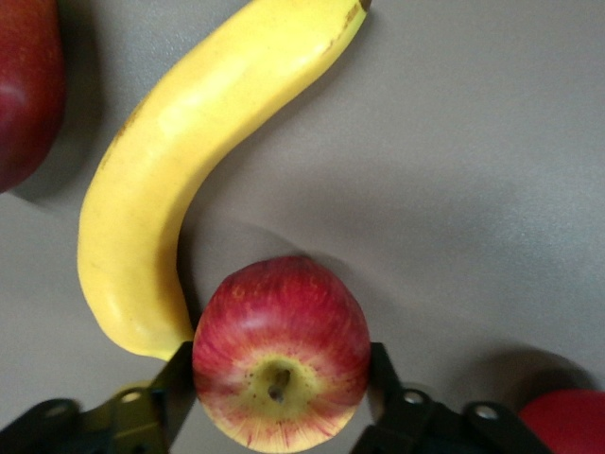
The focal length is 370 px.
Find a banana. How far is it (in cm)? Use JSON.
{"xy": [271, 49], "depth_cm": 12.8}
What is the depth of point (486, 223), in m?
0.174
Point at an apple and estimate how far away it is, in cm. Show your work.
Position in the image: (282, 338)
Edge pixels: (193, 354), (370, 354)
Apparent span = 370 − 193 = 177 px
Physical span ≈ 6.6 cm
Distance = focal length × physical span / apparent span = 370 × 6.6 / 177 = 13.8 cm
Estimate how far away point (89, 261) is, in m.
0.148
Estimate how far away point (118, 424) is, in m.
0.097
